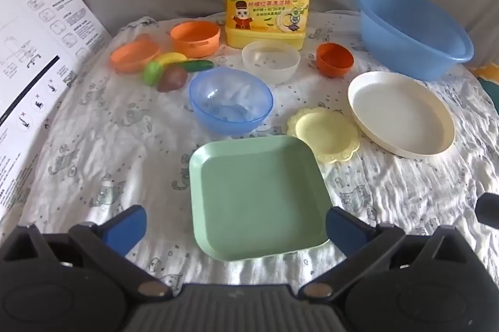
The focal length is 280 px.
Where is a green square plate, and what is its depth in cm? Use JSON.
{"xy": [260, 194], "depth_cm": 29.7}
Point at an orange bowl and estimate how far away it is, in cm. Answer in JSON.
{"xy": [333, 58], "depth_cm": 45.0}
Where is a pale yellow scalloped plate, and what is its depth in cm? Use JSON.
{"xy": [331, 137], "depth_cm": 35.5}
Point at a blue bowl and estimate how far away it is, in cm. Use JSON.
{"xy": [230, 102], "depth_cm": 39.9}
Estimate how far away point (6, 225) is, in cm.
28.2
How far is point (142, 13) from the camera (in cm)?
61.8
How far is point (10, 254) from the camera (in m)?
0.064
